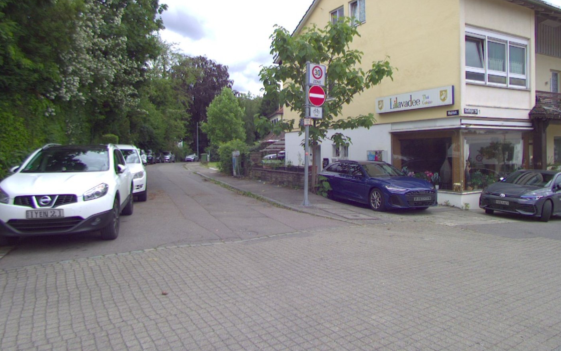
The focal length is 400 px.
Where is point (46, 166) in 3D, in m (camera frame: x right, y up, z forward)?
(-4.70, 0.17, 7.92)

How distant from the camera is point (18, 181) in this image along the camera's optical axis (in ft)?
19.9

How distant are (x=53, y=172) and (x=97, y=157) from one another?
1571mm

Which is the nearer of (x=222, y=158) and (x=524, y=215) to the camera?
(x=524, y=215)

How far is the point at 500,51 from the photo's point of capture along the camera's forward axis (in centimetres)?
1430

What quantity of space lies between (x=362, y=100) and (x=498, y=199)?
6.92 meters

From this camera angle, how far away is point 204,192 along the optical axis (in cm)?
1410

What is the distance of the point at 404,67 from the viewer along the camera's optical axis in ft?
48.1

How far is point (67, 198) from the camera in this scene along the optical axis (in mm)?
5944

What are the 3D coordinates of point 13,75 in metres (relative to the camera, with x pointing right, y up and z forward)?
(-5.86, 2.11, 8.54)

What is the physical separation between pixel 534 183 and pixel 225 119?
1423 inches

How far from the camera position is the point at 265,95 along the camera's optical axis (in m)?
14.2

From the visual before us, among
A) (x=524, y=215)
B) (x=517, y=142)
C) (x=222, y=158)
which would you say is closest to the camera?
(x=524, y=215)

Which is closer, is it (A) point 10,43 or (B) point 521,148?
(A) point 10,43

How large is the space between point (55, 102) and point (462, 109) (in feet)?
40.7

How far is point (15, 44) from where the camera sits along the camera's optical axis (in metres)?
9.68

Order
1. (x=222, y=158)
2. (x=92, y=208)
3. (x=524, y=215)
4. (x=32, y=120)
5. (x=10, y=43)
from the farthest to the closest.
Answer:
(x=222, y=158) > (x=524, y=215) > (x=32, y=120) > (x=10, y=43) > (x=92, y=208)

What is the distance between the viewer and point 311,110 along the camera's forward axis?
1089 centimetres

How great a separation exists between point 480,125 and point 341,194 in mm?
5192

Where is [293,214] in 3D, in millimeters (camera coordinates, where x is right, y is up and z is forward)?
(316, -923, 9851)

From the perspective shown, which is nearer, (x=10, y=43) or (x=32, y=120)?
(x=10, y=43)

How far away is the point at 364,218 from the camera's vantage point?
31.4 ft

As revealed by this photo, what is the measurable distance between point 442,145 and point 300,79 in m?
8.82
